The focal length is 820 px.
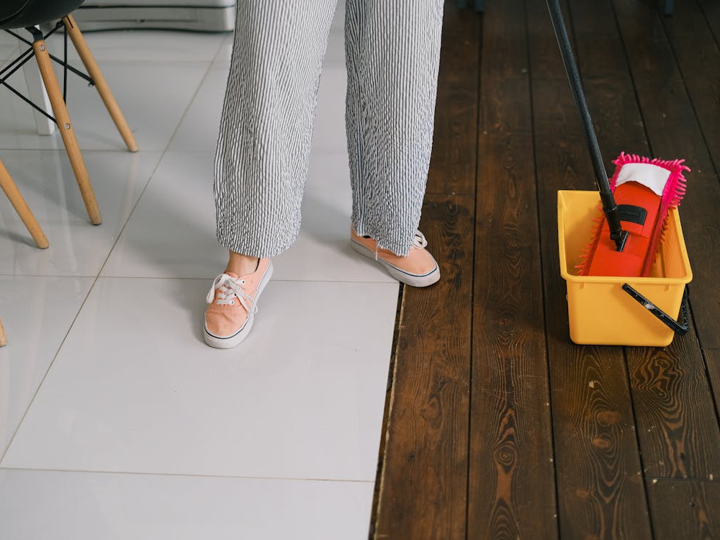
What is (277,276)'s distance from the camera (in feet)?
5.24

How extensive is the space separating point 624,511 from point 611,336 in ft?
1.07

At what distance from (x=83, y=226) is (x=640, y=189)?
3.70 ft

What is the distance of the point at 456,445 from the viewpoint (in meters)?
1.24

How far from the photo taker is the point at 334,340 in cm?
144

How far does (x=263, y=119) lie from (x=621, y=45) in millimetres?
1519

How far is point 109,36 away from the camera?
8.39 feet

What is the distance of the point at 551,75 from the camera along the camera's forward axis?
225 cm

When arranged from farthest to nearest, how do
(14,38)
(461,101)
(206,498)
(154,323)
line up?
(14,38), (461,101), (154,323), (206,498)

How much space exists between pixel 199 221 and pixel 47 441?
61 centimetres

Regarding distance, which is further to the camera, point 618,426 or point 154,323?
point 154,323

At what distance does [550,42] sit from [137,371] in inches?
64.0

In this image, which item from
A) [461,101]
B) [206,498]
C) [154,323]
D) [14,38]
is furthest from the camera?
[14,38]

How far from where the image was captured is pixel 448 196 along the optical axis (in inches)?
70.6

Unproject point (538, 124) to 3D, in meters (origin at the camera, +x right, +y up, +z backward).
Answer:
(0.45, 0.36, -2.03)

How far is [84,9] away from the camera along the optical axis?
2532mm

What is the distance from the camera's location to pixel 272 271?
1.57 metres

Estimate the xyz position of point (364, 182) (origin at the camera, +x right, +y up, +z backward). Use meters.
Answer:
(0.01, 0.16, -1.50)

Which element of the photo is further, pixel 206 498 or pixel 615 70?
pixel 615 70

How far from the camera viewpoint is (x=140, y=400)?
4.43 ft

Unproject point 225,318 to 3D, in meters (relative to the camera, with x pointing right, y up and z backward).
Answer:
(-0.23, -0.08, -1.43)

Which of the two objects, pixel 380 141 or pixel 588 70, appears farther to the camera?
pixel 588 70

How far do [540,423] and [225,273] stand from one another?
609mm
